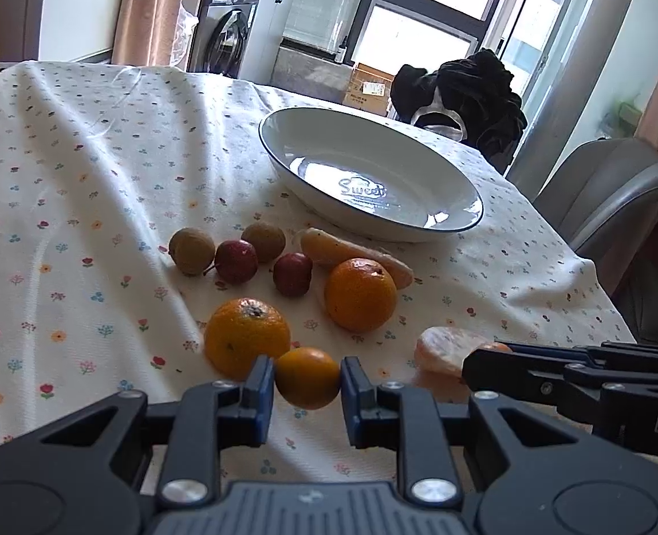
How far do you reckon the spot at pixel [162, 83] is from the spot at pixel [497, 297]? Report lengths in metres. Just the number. 0.451
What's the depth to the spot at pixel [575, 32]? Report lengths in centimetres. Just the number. 110.0
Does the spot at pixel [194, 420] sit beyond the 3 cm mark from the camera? yes
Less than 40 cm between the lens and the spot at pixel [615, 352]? yes
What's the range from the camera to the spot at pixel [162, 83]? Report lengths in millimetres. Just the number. 469
